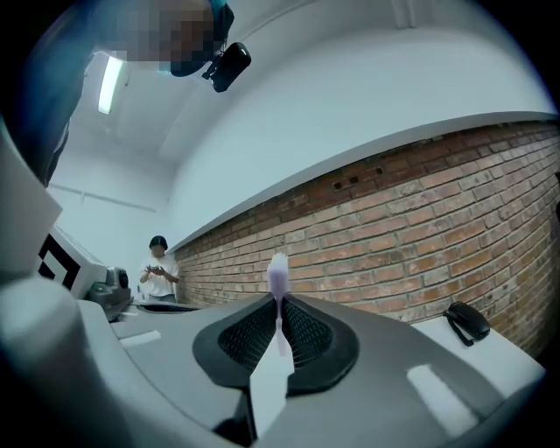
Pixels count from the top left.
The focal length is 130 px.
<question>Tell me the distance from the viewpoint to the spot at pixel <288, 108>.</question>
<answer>The camera's distance to the spot at pixel <288, 108> comes out to 60.2 cm.</answer>
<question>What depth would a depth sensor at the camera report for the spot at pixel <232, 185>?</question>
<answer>The distance from the camera to the spot at pixel <232, 185> is 74.4 cm.</answer>
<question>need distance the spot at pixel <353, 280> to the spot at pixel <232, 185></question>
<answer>The distance of the spot at pixel <353, 280> from the spot at pixel <232, 185> is about 78.0 cm.</answer>
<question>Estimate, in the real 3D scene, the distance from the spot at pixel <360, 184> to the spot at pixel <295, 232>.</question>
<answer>The straight-line distance between the spot at pixel <360, 184> and the spot at pixel <295, 232> is 35.7 cm.</answer>
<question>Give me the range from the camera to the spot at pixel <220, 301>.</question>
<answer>By my estimate, the spot at pixel <220, 301> is 85.4 cm from the camera.</answer>
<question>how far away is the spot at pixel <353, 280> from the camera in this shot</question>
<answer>By my estimate, the spot at pixel <353, 280> is 44.8 cm from the camera.</answer>
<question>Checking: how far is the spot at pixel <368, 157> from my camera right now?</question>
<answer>The depth of the spot at pixel <368, 157> is 47.4 cm.</answer>
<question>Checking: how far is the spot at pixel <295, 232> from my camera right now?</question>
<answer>The spot at pixel <295, 232> is at a depth of 62.3 cm.</answer>
